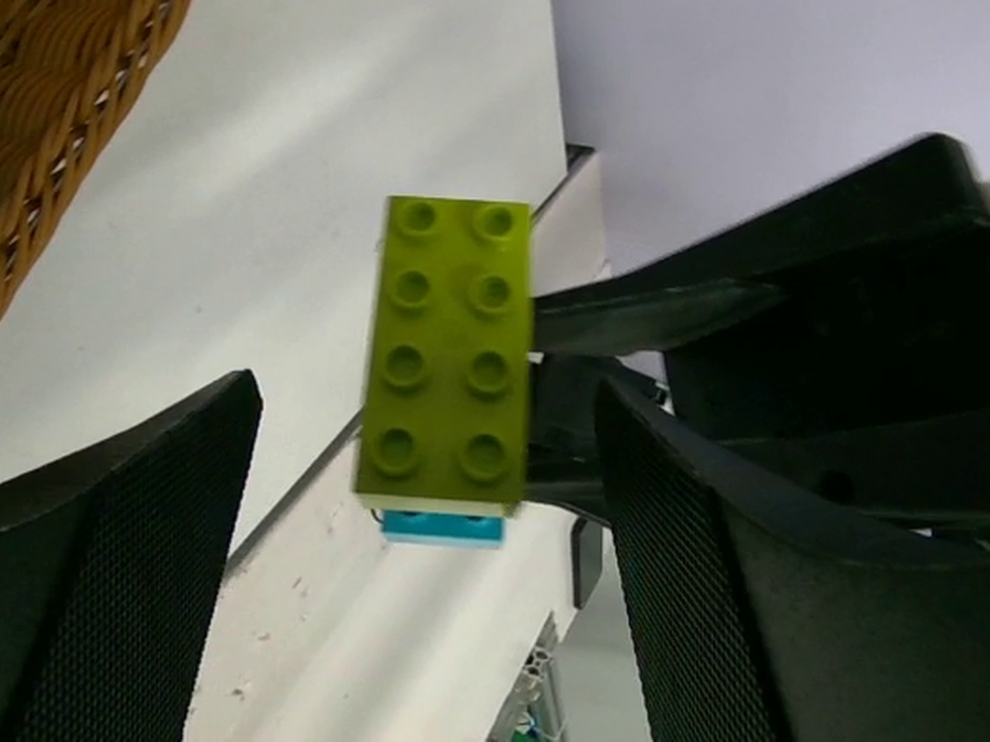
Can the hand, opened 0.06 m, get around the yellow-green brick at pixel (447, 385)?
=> yes
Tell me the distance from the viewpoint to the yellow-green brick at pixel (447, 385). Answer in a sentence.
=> The estimated depth of the yellow-green brick at pixel (447, 385) from the camera is 15 cm.
